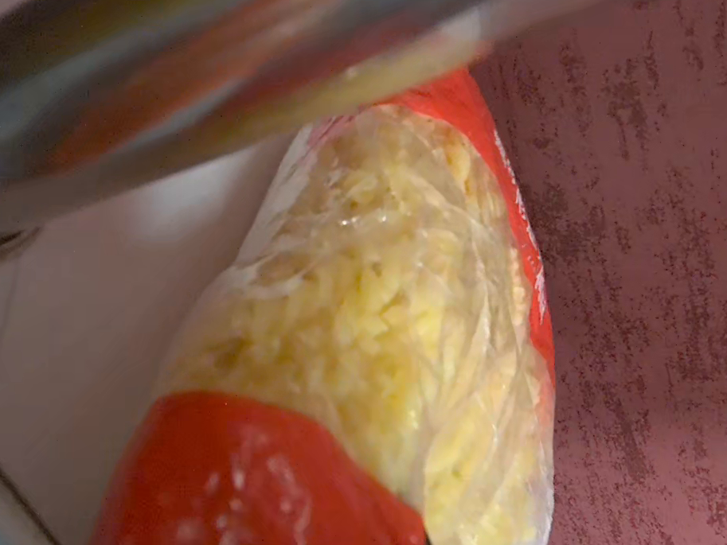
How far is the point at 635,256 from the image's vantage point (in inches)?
15.56

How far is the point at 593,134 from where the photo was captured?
353mm

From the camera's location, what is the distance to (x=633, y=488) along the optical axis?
541mm

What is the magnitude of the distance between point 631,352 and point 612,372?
0.03 metres

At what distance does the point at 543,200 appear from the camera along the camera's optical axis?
1.280 feet

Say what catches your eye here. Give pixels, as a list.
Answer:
- red short-pasta bag (384,308)

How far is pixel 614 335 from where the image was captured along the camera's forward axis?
0.44 m

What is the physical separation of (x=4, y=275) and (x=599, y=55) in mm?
337

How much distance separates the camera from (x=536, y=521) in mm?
153

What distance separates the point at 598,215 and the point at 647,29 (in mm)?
122

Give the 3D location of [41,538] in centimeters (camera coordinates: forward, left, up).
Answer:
(8.8, 5.2, -3.9)

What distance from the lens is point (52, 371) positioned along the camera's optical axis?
90 millimetres

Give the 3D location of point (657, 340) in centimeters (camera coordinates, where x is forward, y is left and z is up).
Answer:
(43.3, -22.9, -4.7)

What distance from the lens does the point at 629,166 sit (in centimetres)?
35.9
